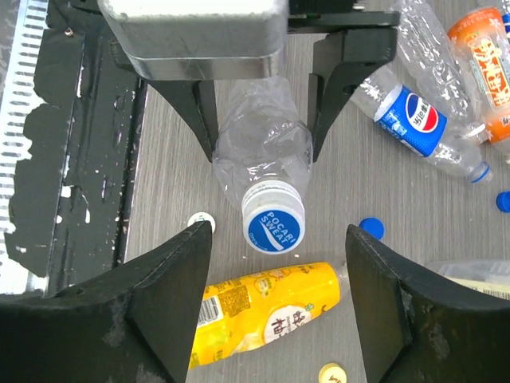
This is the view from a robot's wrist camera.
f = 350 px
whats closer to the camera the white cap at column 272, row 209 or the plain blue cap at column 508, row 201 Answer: The white cap.
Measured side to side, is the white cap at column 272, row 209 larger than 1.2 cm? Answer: Yep.
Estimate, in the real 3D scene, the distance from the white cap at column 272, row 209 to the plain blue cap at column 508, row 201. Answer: 45.1 cm.
